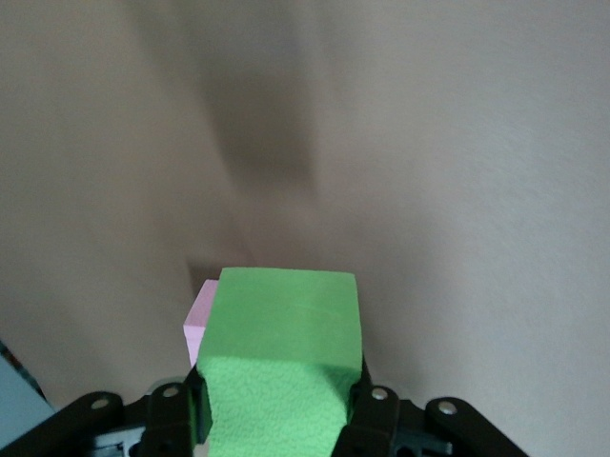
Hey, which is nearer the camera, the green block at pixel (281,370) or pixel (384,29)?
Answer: the green block at pixel (281,370)
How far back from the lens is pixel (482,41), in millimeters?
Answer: approximately 210 millimeters
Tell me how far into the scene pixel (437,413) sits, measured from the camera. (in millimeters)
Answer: approximately 104 millimeters
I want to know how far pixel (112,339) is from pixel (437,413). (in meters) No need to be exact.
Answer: approximately 0.44 meters
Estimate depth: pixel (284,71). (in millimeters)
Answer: approximately 242 millimeters
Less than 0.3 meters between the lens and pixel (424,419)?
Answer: yep
